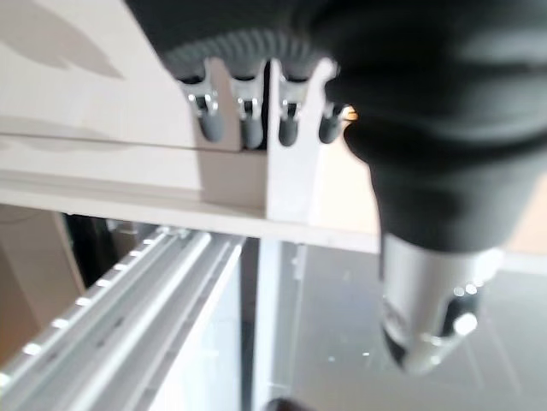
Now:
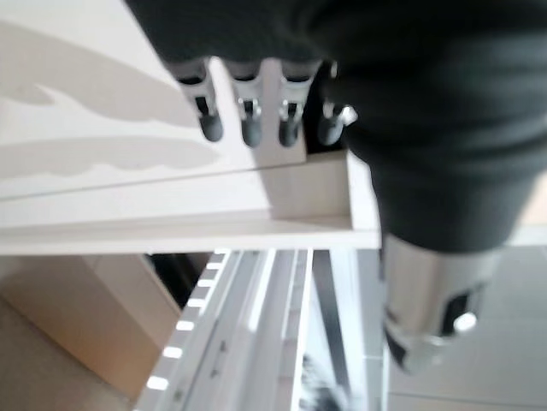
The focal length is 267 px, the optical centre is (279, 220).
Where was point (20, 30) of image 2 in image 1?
out of view
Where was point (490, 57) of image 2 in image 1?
on the gripper
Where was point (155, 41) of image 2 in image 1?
on the gripper
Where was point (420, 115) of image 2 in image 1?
on the gripper
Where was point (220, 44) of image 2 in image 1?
on the gripper
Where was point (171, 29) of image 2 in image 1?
on the gripper
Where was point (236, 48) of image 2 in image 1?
on the gripper
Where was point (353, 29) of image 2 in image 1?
on the gripper
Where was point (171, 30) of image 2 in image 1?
on the gripper
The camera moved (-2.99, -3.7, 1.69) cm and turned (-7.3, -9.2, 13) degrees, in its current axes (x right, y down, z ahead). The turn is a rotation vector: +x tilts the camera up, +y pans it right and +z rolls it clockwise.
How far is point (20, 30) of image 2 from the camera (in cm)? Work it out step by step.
Match in image 1: out of view, so can't triangulate
Estimated depth ~ 16.8 cm
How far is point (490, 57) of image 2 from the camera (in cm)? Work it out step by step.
Match in image 1: it moves with the camera, so can't triangulate
Estimated depth ~ 3.9 cm
